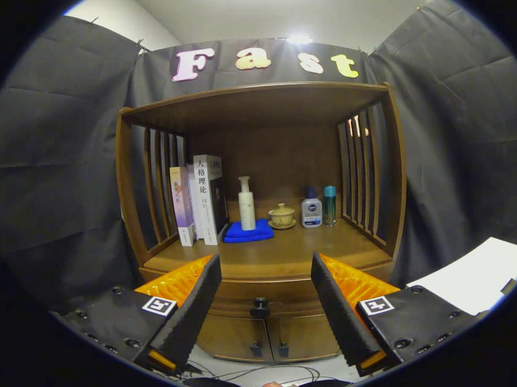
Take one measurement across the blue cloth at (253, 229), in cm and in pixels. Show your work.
Real size ≈ 12.5 cm
Edges: (225, 233), (270, 228)
Apparent size = √((270 - 225)² + (233 - 228)²) = 45 px
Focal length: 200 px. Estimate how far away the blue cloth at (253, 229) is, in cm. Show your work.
Depth = focal length × real size / apparent size = 200 × 12.5 / 45 = 55.6 cm
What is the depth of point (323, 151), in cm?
65.8
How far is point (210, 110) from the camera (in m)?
0.401
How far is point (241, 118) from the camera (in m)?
0.502
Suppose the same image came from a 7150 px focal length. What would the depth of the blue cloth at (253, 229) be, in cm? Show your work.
Depth = focal length × real size / apparent size = 7150 × 12.5 / 45 = 1986.1 cm
